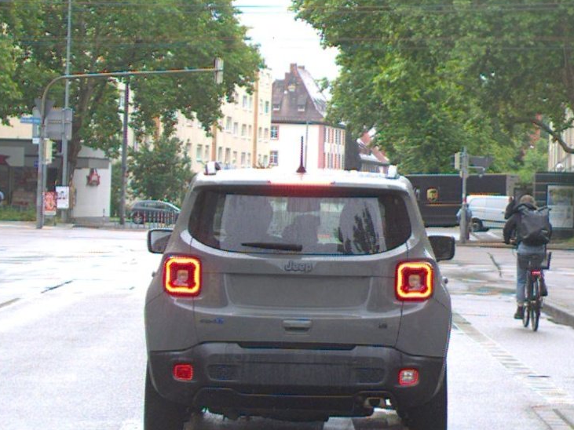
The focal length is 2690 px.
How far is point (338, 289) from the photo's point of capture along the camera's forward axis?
15.1 metres

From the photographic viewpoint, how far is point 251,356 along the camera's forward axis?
15.0m

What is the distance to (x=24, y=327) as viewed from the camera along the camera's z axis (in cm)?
2894

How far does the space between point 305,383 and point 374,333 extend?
0.48 metres

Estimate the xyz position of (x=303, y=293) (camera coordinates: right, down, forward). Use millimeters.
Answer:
(95, 437, 15131)

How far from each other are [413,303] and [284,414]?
1.06m

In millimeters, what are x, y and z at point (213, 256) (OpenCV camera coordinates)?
(-412, 233, 15124)

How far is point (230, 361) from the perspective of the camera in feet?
49.2

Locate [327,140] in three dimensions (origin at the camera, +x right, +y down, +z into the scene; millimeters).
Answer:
(224, -411, 15041)

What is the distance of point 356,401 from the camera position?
593 inches

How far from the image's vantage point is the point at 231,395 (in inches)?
588

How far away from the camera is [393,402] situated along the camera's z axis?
49.5 feet

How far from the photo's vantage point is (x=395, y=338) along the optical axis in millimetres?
15053

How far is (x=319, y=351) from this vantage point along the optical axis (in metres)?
15.0
